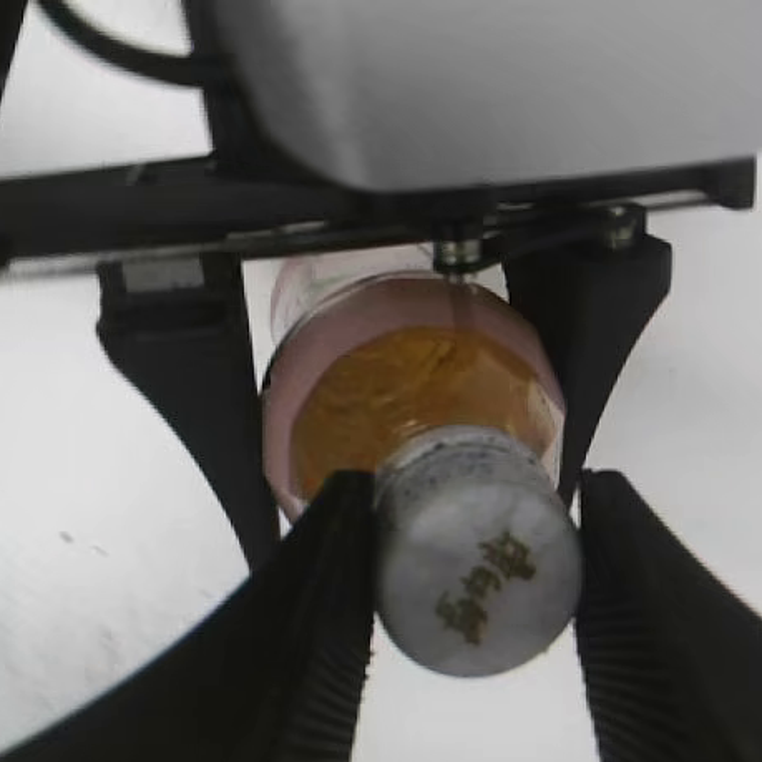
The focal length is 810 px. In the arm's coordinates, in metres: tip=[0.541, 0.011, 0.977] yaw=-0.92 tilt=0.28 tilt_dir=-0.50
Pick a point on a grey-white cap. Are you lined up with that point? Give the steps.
Grey-white cap: at (475, 571)
Where the gripper would land: (479, 537)
Offset right in the image ≈ -0.005 m
Offset up in the image ≈ 0.006 m, ignoring height (the point only appears below the landing spot because of the viewpoint)
Image right, in the arm's axes = (cos(yaw), sin(yaw)) = (cos(-0.92), sin(-0.92)) = (0.606, -0.796)
Image up, in the arm's axes = (-sin(yaw), cos(yaw)) = (0.796, 0.606)
Move = offset right * image right + offset up * image up = -0.005 * (0.606, -0.796) + 0.006 * (0.796, 0.606) = (0.002, 0.008) m
New position = tip + move = (0.541, 0.011) + (0.002, 0.008) = (0.543, 0.019) m
Distance to move = sqrt(0.002^2 + 0.008^2) = 0.008 m
Lined up (within 0.02 m)? 0.008 < 0.02, so yes
